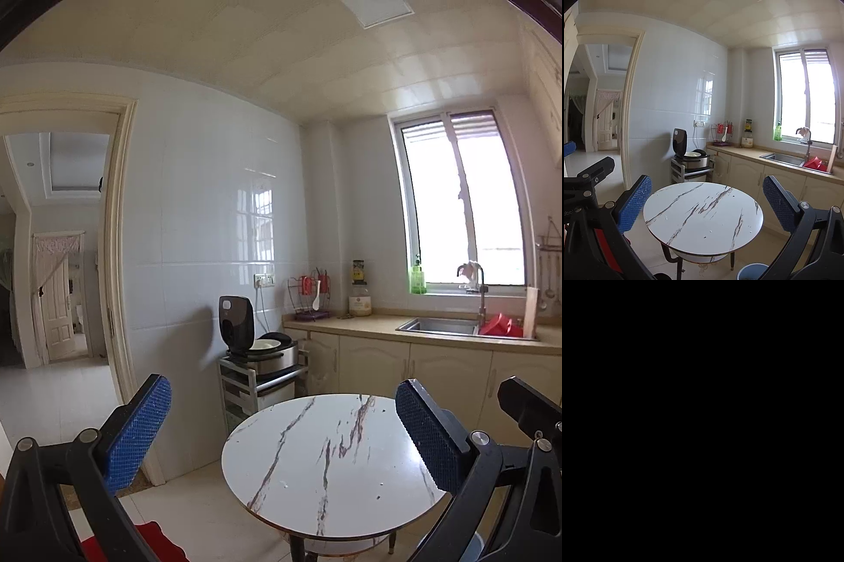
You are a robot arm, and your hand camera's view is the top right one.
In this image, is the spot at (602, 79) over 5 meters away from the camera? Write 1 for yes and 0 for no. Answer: 0
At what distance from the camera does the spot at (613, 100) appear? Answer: Depth: 3.00 meters.
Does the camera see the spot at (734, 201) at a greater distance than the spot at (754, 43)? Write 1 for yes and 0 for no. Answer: 0
